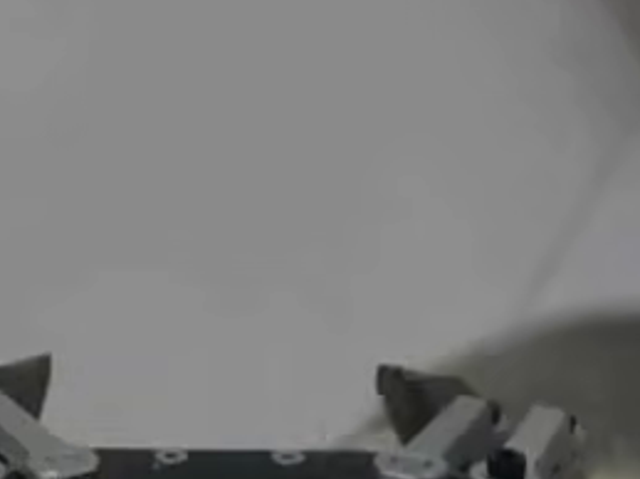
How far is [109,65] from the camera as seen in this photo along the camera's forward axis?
593mm

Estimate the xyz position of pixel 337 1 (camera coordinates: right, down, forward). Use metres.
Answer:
(0.013, -0.210, 0.719)

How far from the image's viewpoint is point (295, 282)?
26.50 inches

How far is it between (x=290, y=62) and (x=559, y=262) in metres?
0.346

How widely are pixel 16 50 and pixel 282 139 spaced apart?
22.9 centimetres

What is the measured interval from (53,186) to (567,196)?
526 millimetres

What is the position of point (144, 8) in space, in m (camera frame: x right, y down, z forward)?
(-0.137, -0.180, 0.612)

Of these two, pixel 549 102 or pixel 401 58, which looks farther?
pixel 549 102

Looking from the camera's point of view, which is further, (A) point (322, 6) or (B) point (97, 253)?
(A) point (322, 6)

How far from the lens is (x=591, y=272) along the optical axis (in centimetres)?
86.8

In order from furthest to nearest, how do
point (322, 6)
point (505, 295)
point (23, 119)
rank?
point (505, 295), point (322, 6), point (23, 119)

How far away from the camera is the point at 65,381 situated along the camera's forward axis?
0.559 m

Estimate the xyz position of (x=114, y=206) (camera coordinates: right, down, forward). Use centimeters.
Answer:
(-15.3, -2.4, 58.8)

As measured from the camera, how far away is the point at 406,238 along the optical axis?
0.743 metres

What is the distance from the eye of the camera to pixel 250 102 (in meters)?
0.660

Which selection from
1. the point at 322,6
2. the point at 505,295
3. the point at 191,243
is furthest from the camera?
the point at 505,295

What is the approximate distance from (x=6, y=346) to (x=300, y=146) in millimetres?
289

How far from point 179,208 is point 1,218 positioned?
137 mm

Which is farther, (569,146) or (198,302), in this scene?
(569,146)

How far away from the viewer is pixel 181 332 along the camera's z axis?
2.014 feet

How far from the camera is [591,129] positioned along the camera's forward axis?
894 mm

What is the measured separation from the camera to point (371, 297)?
717mm

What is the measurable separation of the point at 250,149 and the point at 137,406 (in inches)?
8.67
